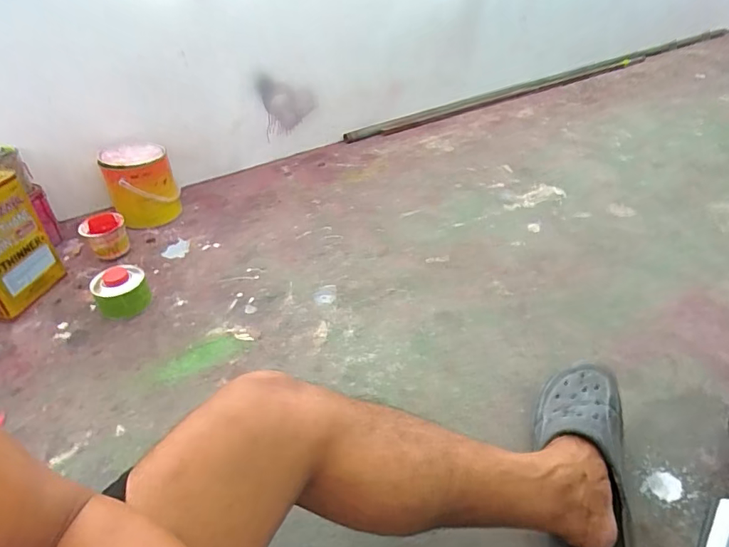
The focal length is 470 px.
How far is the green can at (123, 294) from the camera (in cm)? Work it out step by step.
Opposite edges: (89, 291), (150, 291)
Real size ≈ 12.1 cm
Size in the image = 150 - 89 = 61 px
Distance from the camera = focal length × real size / size in the image = 470 × 12.1 / 61 = 93.2 cm
